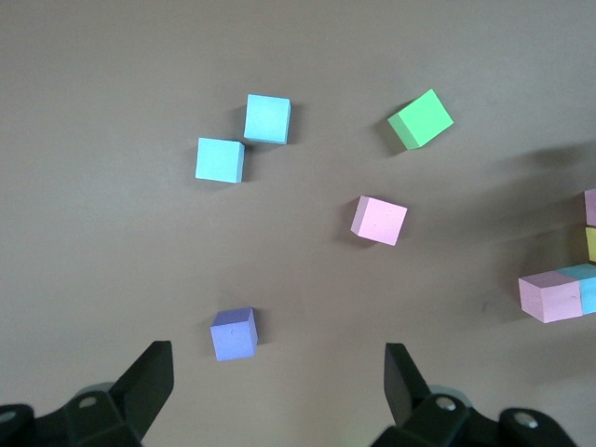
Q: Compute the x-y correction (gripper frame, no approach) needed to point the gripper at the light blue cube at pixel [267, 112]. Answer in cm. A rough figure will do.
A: left: 4 centimetres, then up: 20 centimetres
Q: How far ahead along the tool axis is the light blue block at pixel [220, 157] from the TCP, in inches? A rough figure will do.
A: approx. 15 inches
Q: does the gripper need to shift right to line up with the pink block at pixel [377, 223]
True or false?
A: true
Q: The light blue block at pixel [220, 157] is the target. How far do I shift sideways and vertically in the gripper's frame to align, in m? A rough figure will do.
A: left: 0.11 metres, then up: 0.13 metres
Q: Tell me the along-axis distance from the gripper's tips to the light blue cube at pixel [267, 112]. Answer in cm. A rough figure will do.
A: approx. 37 centimetres
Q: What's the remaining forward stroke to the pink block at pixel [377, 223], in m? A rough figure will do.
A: approx. 0.38 metres
